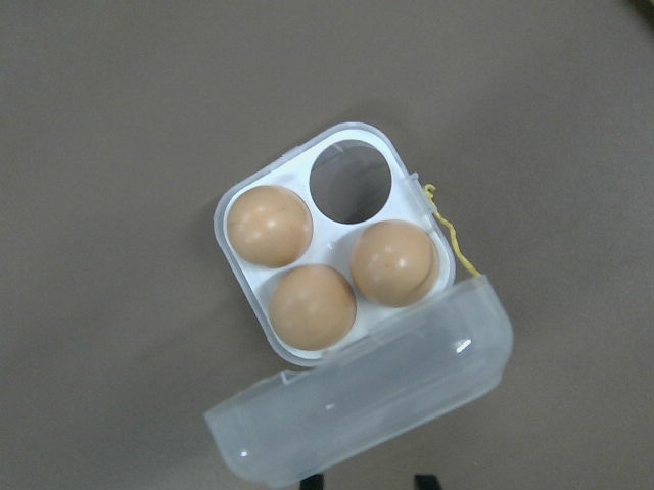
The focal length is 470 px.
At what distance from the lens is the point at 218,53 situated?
0.926 feet

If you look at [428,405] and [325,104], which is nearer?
[428,405]

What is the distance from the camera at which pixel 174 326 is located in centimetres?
28.7

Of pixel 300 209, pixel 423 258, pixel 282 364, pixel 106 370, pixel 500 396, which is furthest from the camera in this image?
pixel 106 370

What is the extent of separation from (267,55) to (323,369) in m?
0.196

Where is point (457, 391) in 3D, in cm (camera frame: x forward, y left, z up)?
(14.8, -4.0, -4.6)

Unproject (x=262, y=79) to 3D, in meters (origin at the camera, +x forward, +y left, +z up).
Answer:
(0.277, 0.039, 0.097)

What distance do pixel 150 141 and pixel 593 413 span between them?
29.3 cm

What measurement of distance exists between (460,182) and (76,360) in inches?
10.19

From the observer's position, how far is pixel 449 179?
25.9 centimetres

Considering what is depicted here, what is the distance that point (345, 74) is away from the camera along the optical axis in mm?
269

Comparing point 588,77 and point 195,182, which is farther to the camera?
point 195,182

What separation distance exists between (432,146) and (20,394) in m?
0.302

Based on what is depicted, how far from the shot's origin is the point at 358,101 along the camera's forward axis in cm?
26.7

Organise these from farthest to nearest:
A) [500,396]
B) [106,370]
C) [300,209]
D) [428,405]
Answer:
[106,370], [500,396], [300,209], [428,405]

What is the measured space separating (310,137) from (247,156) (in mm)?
39

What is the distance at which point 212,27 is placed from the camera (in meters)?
0.283

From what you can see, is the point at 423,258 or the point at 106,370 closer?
the point at 423,258

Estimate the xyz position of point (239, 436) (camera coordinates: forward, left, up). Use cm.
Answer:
(15.6, 2.9, -6.4)

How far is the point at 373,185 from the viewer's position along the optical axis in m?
0.265

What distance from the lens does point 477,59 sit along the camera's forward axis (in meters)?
0.256

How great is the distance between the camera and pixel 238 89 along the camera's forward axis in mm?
280

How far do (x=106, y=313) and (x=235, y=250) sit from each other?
0.120 metres
